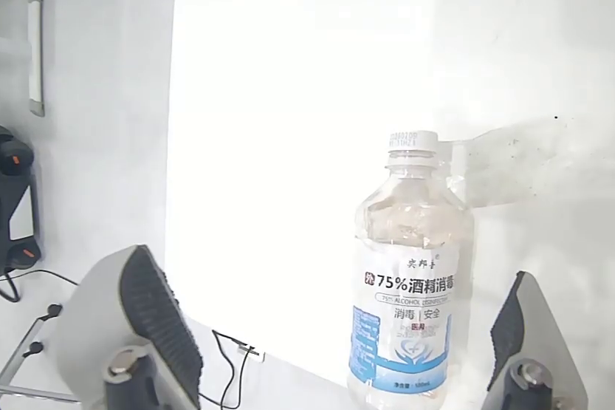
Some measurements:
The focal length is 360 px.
Query: Is the label at pixel x=404, y=287 small enough across to fit a 9 cm opening?
[A] No
[B] Yes
Result: B
Query: Please give distance of the label at pixel x=404, y=287 from the bottle at pixel x=414, y=225.
[A] 6.5 cm
[B] 11.7 cm
[C] 3.6 cm
Result: C
Query: I'm curious how long the label at pixel x=404, y=287 is.
[A] 5.3 cm
[B] 1.9 cm
[C] 8.8 cm
[D] 3.1 cm
Result: C
